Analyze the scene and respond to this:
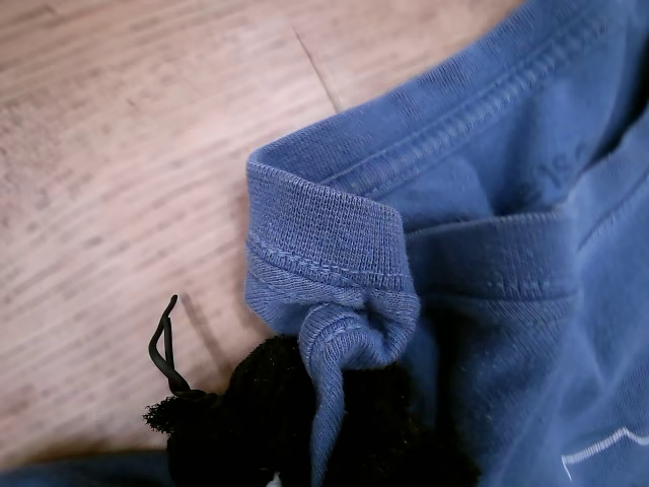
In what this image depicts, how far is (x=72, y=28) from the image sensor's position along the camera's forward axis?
9.1 centimetres

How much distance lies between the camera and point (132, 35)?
0.095 metres

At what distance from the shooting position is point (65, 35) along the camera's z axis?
0.091m

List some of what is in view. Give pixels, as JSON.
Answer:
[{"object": "ribbed collar", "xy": [325, 233]}, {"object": "cloth", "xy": [329, 355]}]

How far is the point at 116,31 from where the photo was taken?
0.094 meters
